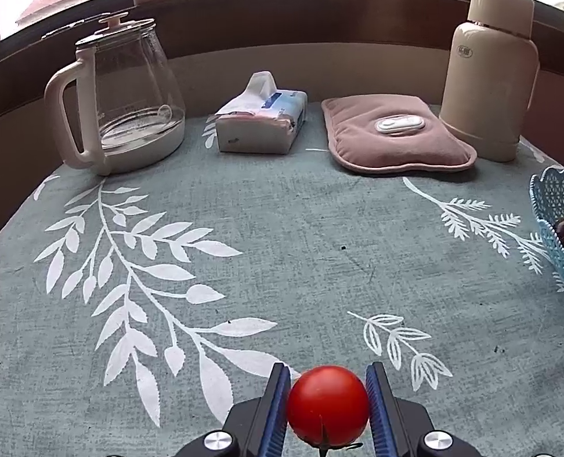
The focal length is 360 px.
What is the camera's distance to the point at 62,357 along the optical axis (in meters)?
0.208

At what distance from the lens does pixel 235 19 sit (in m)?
0.544

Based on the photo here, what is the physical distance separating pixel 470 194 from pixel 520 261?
0.105 meters

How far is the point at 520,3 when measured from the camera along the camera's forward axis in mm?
313

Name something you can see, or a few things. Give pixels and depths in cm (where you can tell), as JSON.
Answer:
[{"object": "tissue pack", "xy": [261, 117], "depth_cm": 41.3}, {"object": "cream thermos", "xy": [491, 73], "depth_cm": 36.8}, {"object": "red tomato", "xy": [328, 405], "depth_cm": 9.3}, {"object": "glass kettle", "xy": [122, 96]}]

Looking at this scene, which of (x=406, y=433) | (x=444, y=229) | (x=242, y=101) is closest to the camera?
(x=406, y=433)

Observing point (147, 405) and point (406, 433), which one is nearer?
point (406, 433)

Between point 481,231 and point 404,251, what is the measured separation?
0.085 metres

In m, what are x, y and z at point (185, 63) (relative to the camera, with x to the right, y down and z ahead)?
(-0.178, -0.298, 0.577)

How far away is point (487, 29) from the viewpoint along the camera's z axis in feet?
1.139

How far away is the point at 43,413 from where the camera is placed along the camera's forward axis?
17.0 cm

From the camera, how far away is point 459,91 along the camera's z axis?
413 millimetres

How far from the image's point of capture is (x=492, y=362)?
18.4 centimetres

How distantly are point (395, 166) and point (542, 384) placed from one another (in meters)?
0.267

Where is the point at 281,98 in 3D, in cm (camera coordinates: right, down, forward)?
(-0.4, -17.5, 46.0)

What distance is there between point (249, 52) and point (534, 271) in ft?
1.818

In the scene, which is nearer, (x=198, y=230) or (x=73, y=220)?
(x=198, y=230)

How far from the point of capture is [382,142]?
0.385m
